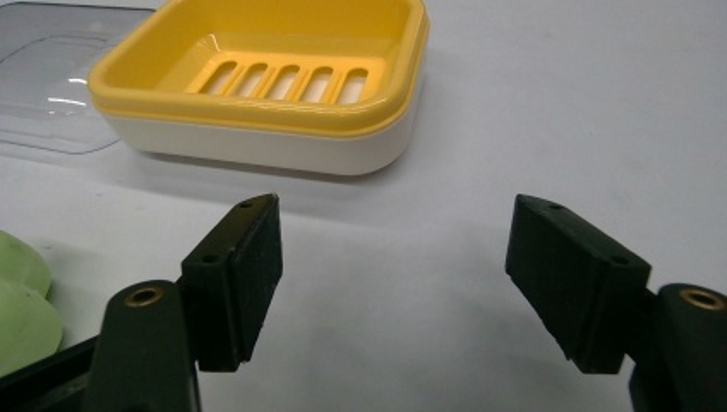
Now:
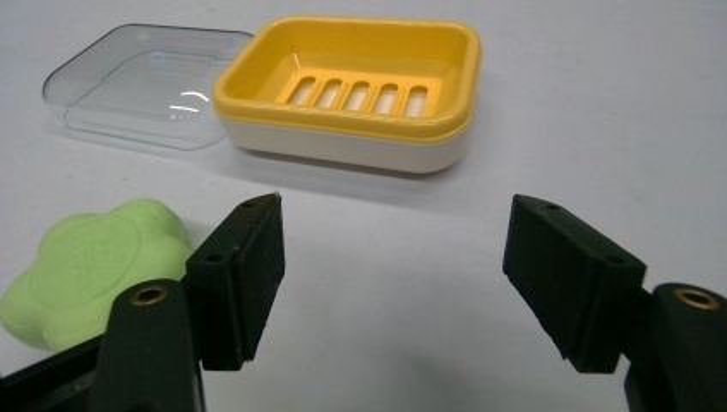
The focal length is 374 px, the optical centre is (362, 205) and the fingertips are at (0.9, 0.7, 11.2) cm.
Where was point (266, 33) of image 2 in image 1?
[171, 8]
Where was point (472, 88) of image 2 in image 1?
[412, 67]
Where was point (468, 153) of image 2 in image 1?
[412, 148]
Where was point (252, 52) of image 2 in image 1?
[150, 31]
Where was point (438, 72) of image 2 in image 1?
[380, 52]
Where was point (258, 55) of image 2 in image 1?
[158, 36]
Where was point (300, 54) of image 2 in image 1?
[219, 34]
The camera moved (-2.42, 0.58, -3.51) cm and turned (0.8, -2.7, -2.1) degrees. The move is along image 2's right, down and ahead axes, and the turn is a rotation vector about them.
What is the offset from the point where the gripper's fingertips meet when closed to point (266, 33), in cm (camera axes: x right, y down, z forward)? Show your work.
Same point in image 1: (171, 8)
Lens distortion: small
Without the rotation = (171, 8) rotated by (-0.8, 2.7, 2.1) degrees = (201, 13)
Disparity in x = 201 - 266 = -65 px
Pixels from centre = 201 - 362 = -161 px
Depth = (focal length * move right - pixels from centre * move ahead) / disparity = (374 * (-2.42) - (-161) * (-3.51)) / (-65) = (-905.08 - 565.11) / (-65) = -1470.19 / (-65) = 22.6 cm
Right of the camera = (x - centre x) * depth / focal length = (266 - 362) * 22.6 / 374 = -5.8 cm
Down from the camera = (y - centre y) * depth / focal length = (33 - 205) * 22.6 / 374 = -10.4 cm
From the fingertips = (right, down, depth) - fingertips = (-5.8, -10.4, 22.6) - (0.9, 0.7, 11.2) = (-6.7, -11.1, 11.4) cm
Would closing now pinch that exact spot? no
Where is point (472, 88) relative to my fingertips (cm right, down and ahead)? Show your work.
Same point in image 1: (412, 67)
Lens distortion: small
Without the rotation = (412, 67) rotated by (-0.8, 2.7, 2.1) degrees = (435, 74)
Disparity in x = 435 - 472 = -37 px
Pixels from centre = 435 - 362 = 73 px
Depth = (focal length * move right - pixels from centre * move ahead) / disparity = (374 * (-2.42) - 73 * (-3.51)) / (-37) = (-905.08 - (-256.23)) / (-37) = -648.85 / (-37) = 17.5 cm
Right of the camera = (x - centre x) * depth / focal length = (472 - 362) * 17.5 / 374 = 5.1 cm
Down from the camera = (y - centre y) * depth / focal length = (88 - 205) * 17.5 / 374 = -5.5 cm
From the fingertips = (right, down, depth) - fingertips = (5.1, -5.5, 17.5) - (0.9, 0.7, 11.2) = (4.2, -6.2, 6.3) cm
Would closing now pinch that exact spot? no
